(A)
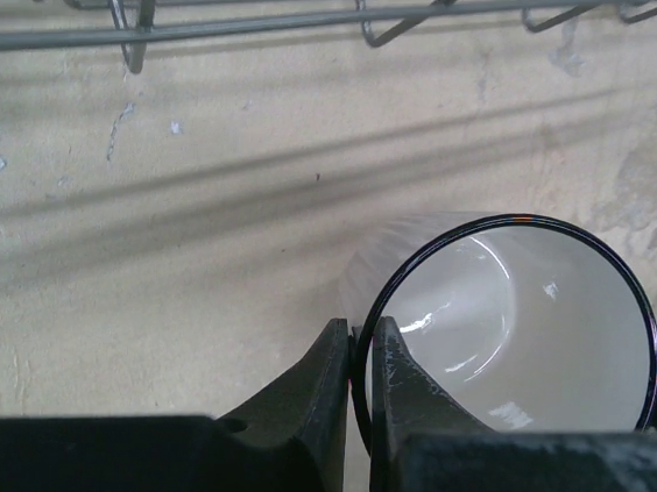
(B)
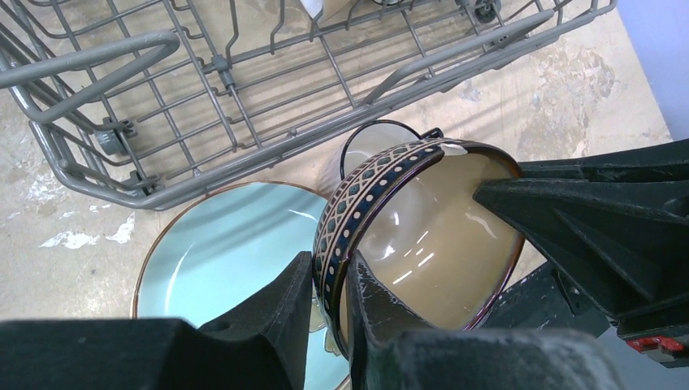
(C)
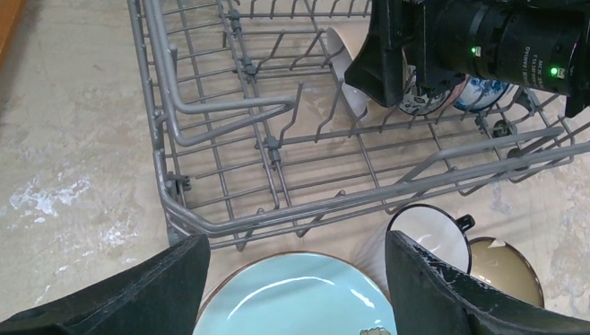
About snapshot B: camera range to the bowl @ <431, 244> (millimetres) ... 192
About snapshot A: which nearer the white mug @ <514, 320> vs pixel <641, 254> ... white mug @ <514, 320>
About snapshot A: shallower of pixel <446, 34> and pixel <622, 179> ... pixel <446, 34>
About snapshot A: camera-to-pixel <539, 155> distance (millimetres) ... 333
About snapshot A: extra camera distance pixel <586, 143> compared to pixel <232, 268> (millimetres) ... 92
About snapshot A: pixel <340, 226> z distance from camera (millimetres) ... 279
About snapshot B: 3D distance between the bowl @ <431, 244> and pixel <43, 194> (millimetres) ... 329
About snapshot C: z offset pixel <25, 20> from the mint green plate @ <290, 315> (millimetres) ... 124
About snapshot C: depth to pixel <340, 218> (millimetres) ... 428
